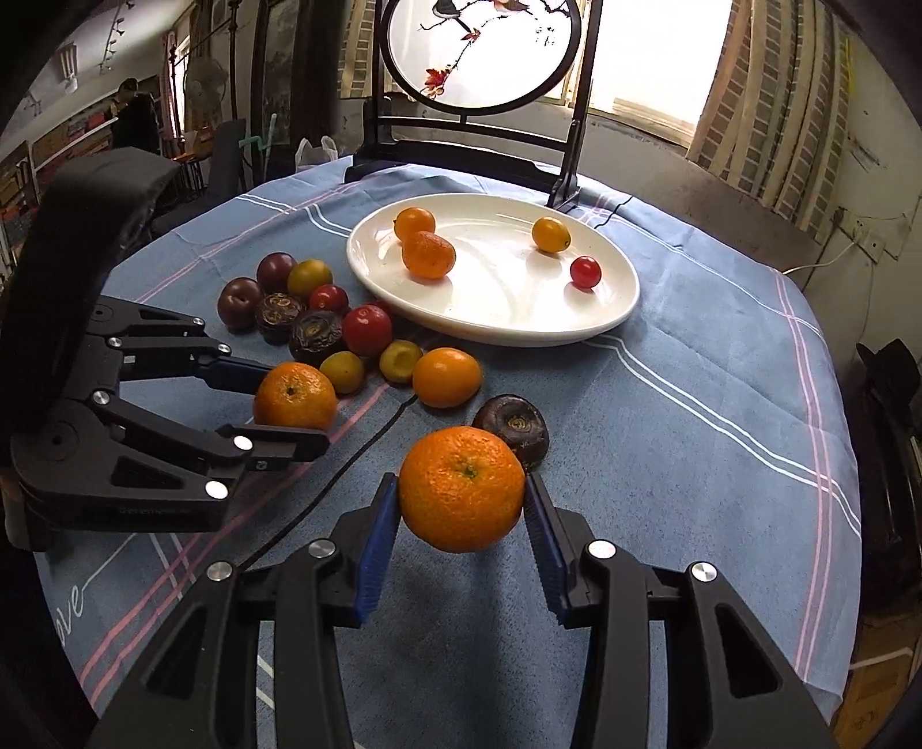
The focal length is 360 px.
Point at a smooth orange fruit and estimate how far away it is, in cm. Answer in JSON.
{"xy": [462, 479], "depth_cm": 10.7}
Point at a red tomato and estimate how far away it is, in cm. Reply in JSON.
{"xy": [366, 326], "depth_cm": 20.1}
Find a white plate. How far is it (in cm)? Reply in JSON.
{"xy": [504, 292], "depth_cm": 28.5}
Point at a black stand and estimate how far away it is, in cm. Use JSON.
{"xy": [379, 152], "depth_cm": 51.0}
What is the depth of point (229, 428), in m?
0.12
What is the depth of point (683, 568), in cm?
14.8
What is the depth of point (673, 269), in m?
0.38
